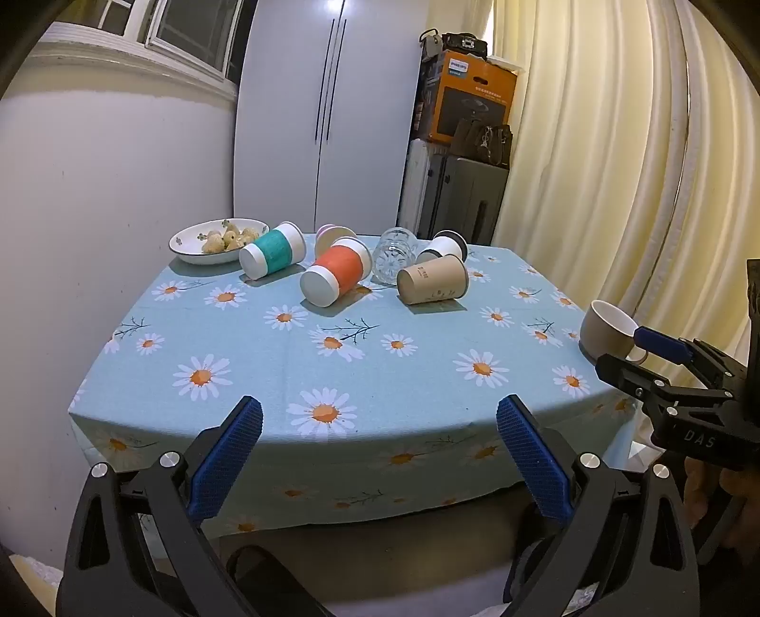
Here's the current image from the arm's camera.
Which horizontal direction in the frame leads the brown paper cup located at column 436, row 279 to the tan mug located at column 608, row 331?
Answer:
right
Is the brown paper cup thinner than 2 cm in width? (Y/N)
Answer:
N
